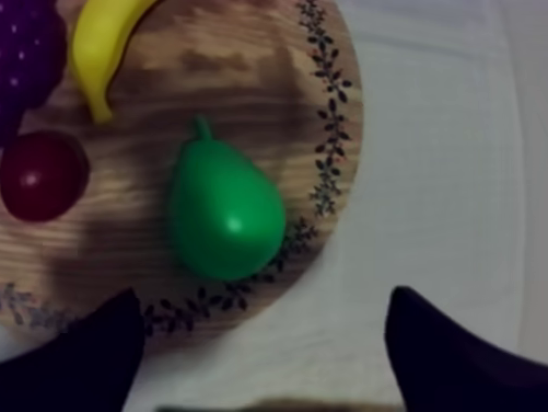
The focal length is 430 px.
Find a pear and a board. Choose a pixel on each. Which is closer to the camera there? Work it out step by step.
Pear: pixel (223, 214), depth ≈ 19.8 cm
Board: pixel (335, 132), depth ≈ 26.9 cm
Depths: 19.8 < 26.9
Closer to the camera: pear
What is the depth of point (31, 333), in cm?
20.3
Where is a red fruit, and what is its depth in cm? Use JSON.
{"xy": [39, 175], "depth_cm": 17.6}
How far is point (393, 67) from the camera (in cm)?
29.7
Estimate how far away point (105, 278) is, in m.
0.225
